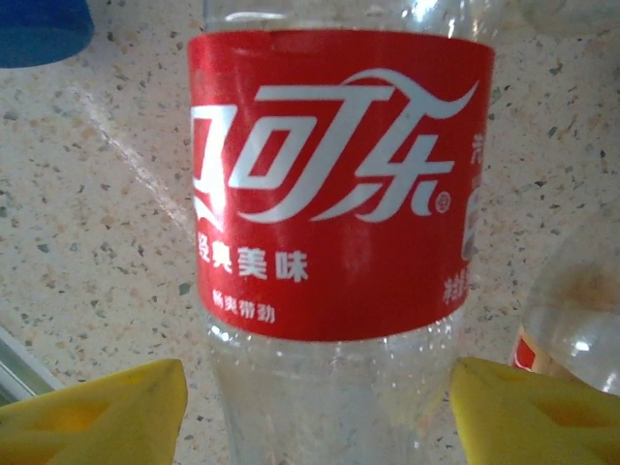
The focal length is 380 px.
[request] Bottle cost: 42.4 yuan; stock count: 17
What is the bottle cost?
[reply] The bottle cost is 42.4 yuan.
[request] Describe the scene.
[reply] A clear plastic bottle with a red label and white Chinese lettering lies across the middle of the view, above a pale speckled surface. Two yellow gripper fingers reach in from the lower corners. Part of a blue object shows at the upper left, and part of another clear bottle is at the right.
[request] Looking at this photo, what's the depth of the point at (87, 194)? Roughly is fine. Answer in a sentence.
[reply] Looking through the camera, the point at (87, 194) is about 12 cm away.
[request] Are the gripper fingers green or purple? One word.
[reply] Yellow
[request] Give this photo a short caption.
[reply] Cola bottle between yellow gripper fingers
